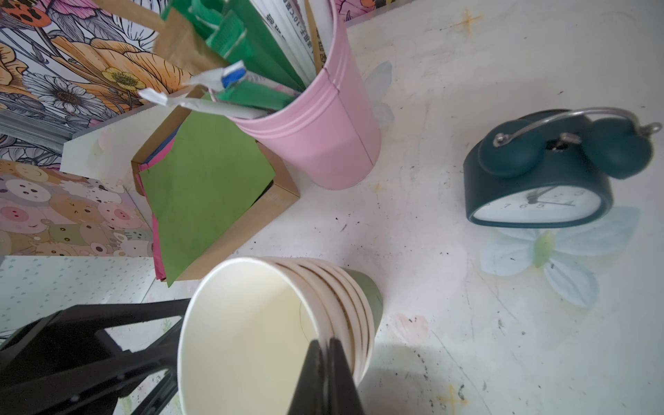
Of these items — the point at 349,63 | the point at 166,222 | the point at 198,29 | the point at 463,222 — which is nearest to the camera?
the point at 198,29

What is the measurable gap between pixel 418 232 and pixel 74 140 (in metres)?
0.825

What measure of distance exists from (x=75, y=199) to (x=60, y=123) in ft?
1.359

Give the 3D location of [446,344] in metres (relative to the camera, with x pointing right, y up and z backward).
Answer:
(0.118, -0.113, -0.226)

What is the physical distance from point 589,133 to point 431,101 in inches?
6.00

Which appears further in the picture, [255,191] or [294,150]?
[255,191]

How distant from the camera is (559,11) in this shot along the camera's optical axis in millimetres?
229

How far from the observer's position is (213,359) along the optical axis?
13.2cm

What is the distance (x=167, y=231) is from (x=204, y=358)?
10.19 inches

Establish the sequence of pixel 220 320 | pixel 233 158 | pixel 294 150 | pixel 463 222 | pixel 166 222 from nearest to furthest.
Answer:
pixel 220 320 < pixel 294 150 < pixel 463 222 < pixel 233 158 < pixel 166 222

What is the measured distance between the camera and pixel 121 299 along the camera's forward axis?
37.8cm

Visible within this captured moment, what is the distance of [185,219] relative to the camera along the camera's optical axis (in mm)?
314

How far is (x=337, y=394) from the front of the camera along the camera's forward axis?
0.214ft

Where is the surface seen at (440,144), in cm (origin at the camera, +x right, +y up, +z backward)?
(12.5, 7.6, -25.3)

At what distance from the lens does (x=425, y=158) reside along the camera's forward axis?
10.12 inches

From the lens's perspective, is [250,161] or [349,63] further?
[250,161]

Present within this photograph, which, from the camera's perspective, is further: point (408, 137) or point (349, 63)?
point (408, 137)

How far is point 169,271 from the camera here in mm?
303

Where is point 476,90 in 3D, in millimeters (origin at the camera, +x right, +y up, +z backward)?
(160, 129, -247)

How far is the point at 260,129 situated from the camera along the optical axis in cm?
16.2

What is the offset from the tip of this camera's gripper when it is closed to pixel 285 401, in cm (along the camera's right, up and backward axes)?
(-2.4, -5.4, -4.9)

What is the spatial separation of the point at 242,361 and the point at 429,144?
10.12 inches

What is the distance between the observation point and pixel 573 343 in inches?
7.59

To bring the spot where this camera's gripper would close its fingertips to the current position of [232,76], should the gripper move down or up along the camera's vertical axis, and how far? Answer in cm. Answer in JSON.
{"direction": "up", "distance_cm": 10.2}

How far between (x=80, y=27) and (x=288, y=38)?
40.3 centimetres

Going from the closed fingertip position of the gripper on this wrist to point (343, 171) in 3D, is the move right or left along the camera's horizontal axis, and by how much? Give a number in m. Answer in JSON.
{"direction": "right", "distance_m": 0.020}

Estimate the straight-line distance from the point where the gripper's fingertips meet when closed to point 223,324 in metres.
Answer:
0.074
